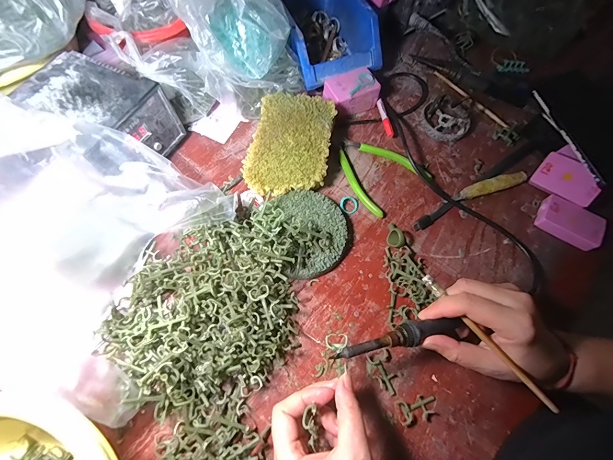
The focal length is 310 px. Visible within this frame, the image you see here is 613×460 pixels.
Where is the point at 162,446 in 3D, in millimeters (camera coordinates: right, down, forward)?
(-130, 194, 282)

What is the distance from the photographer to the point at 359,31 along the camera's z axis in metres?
0.461

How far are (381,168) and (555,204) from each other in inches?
8.50

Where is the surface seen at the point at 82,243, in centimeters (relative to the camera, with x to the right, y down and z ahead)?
(-24.6, 1.5, 34.5)

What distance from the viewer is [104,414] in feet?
0.833

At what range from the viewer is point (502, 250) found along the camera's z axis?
1.248 ft

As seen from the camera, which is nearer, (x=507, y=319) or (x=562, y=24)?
(x=507, y=319)

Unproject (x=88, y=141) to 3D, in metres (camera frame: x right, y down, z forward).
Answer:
(-0.209, -0.084, 0.300)

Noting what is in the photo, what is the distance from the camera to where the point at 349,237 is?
0.377 m

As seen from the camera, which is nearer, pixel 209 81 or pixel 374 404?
pixel 374 404

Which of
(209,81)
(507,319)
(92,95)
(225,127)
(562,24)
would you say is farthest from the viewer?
(562,24)

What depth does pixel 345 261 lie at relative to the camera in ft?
1.199

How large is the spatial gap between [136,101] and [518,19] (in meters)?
0.529

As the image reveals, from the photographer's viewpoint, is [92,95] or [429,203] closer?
[92,95]

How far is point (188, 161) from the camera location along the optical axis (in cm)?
41.1

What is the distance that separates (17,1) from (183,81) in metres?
0.169

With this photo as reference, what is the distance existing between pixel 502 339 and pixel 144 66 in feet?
1.582

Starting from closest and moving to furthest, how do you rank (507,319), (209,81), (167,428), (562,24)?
(507,319) → (167,428) → (209,81) → (562,24)

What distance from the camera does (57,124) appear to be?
0.274 meters

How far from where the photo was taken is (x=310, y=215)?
360mm

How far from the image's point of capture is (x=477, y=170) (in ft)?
1.387

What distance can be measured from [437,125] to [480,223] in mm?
158

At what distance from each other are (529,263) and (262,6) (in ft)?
1.434
